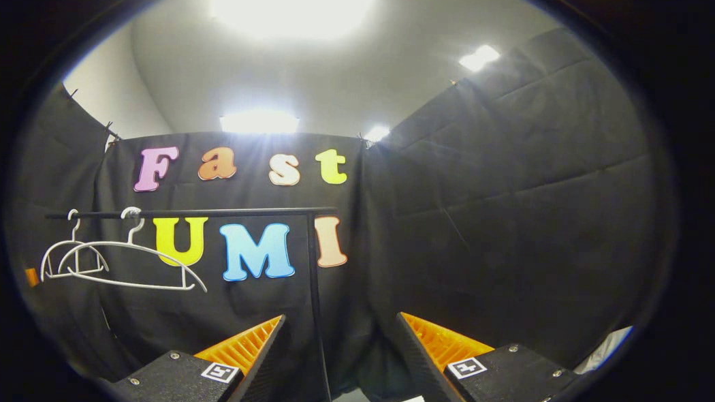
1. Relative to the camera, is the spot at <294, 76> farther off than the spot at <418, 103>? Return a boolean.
False
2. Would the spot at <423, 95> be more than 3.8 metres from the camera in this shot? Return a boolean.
False
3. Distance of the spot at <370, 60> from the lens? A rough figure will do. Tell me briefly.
About 2.0 metres.
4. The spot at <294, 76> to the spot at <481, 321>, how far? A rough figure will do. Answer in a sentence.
That's roughly 2.8 metres.
